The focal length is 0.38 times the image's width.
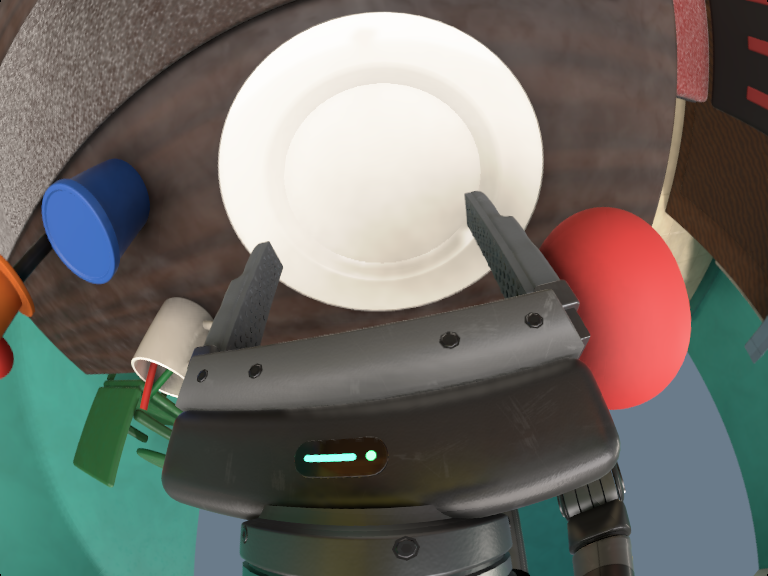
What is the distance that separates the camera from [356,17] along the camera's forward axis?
0.12m

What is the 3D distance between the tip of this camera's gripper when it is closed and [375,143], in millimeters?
86

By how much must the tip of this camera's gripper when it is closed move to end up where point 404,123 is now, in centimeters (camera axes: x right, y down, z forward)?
(2.4, -8.7, 3.3)

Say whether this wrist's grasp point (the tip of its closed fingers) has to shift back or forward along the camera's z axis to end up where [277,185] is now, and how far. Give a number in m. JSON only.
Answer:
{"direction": "forward", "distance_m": 0.055}

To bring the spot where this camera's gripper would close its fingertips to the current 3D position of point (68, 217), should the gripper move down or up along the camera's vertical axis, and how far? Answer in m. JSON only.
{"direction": "up", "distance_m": 0.027}

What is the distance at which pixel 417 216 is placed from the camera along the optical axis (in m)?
0.24

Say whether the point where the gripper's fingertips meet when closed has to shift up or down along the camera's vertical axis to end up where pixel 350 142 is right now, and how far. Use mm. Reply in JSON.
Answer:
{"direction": "up", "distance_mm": 76}

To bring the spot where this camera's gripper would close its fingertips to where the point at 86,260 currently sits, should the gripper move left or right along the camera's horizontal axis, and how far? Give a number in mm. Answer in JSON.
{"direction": "left", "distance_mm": 254}

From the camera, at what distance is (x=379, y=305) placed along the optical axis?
0.952ft

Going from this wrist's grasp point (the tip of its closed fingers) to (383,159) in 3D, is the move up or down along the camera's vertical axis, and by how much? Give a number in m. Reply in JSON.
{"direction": "up", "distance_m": 0.066}

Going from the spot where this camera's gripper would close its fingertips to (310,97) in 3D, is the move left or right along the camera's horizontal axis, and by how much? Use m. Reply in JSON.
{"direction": "left", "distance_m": 0.040}

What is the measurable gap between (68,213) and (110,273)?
0.07 m

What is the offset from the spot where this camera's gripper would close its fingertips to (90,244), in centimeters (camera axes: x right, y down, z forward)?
(-23.3, -0.5, -0.3)

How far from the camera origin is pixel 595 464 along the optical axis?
1.38 inches

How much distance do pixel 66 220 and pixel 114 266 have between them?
66 millimetres

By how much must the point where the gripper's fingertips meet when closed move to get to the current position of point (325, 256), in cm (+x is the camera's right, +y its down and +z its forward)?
(-4.3, 0.2, 10.4)

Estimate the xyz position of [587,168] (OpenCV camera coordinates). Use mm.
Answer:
(191, -112, 208)

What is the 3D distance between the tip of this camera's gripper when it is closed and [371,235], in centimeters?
9.8

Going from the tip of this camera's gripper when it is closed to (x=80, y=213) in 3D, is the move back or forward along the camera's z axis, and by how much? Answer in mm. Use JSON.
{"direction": "back", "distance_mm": 23}

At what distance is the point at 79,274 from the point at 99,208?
0.10 meters
